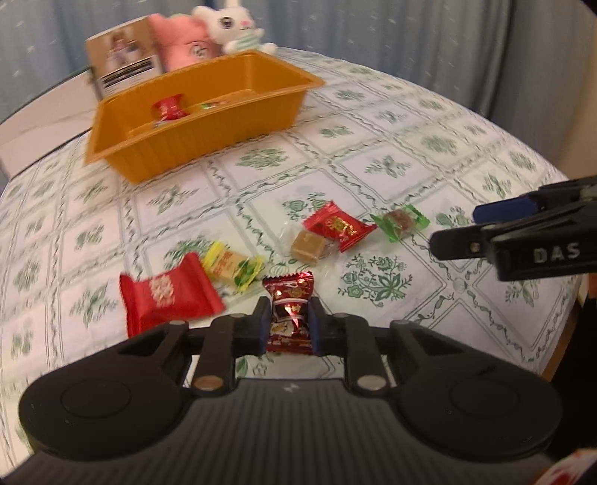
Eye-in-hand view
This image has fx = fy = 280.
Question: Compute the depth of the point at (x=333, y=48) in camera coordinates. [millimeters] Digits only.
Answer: 781

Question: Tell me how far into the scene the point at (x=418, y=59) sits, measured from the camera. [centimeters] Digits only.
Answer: 87.9

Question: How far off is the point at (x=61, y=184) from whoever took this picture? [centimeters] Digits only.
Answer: 29.6

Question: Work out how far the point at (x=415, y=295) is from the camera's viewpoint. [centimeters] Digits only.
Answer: 17.3

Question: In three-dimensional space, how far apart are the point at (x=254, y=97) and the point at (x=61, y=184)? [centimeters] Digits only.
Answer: 30.6

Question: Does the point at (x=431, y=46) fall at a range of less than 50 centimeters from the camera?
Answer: no

